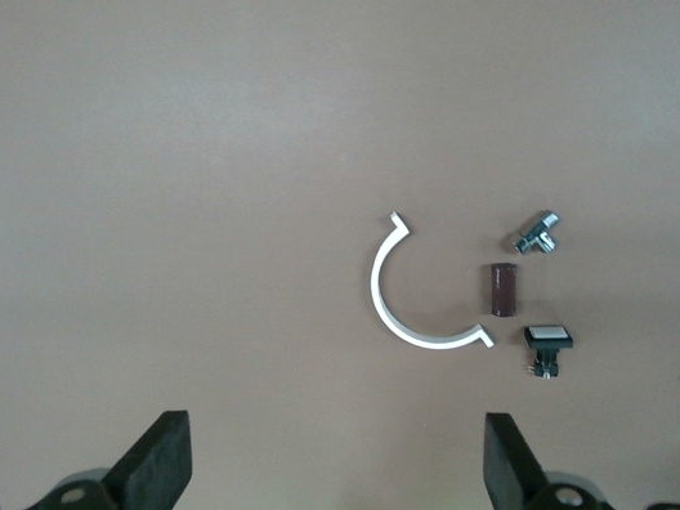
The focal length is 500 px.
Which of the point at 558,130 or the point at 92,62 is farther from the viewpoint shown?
the point at 92,62

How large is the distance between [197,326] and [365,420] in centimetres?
25.4

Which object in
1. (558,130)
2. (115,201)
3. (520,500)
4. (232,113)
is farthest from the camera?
(115,201)

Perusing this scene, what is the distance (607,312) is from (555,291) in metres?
0.069

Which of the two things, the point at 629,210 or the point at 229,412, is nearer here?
the point at 629,210

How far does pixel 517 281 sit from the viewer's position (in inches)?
23.67

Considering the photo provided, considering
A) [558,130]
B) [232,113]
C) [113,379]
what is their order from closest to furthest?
[558,130] < [232,113] < [113,379]

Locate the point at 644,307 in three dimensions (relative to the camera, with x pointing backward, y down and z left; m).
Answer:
(-0.586, 0.064, -0.372)

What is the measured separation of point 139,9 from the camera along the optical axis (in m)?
0.601

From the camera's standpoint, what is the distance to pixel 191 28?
1.959ft

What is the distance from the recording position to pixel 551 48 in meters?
0.548

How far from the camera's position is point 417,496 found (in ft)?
2.205

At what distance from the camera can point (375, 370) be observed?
64.7cm

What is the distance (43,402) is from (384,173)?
0.572m

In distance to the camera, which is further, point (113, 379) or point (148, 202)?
point (113, 379)

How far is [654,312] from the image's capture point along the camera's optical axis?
1.922 ft

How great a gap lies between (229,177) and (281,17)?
0.647 ft

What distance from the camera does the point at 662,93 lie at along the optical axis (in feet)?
1.773

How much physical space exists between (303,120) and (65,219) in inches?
13.33

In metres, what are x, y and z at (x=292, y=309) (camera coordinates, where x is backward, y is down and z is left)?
(-0.646, 0.070, 0.060)

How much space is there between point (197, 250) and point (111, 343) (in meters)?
0.182

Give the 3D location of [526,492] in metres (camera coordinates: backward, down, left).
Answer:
(-0.111, 0.054, -0.042)

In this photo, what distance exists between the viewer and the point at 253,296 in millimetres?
650
